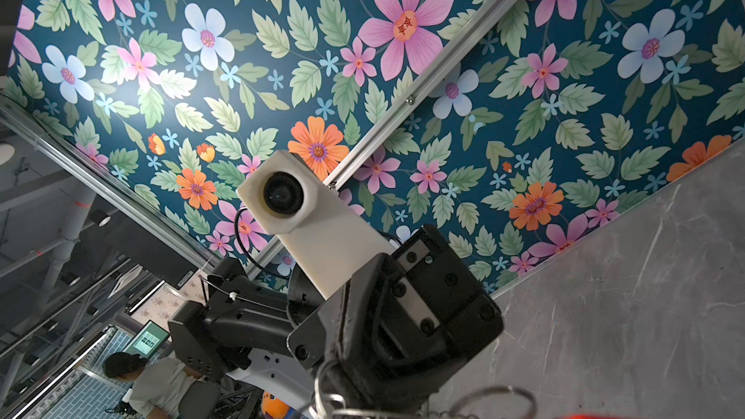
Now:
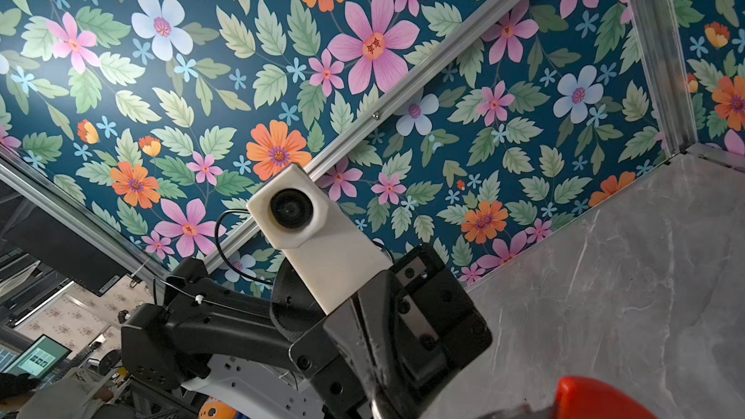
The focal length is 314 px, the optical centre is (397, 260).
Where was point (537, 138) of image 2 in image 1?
[598, 106]
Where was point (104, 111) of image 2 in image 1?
[167, 124]
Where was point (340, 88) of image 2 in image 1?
[372, 75]
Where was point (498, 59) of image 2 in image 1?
[546, 19]
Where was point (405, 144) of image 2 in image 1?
[443, 128]
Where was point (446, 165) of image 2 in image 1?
[489, 146]
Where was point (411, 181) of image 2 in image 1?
[452, 167]
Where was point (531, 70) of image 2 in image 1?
[588, 27]
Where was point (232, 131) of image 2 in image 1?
[274, 131]
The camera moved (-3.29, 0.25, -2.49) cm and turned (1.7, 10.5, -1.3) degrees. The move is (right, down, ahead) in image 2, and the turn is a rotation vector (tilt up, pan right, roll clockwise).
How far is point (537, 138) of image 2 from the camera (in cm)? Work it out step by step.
Match in image 1: (598, 106)
Lens distortion: small, but non-square pixels can throw off triangulation
Depth by eye ≈ 61.9 cm
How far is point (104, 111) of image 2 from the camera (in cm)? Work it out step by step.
Match in image 1: (167, 124)
Lens distortion: small, but non-square pixels can throw off triangulation
Depth by eye ≈ 55.3 cm
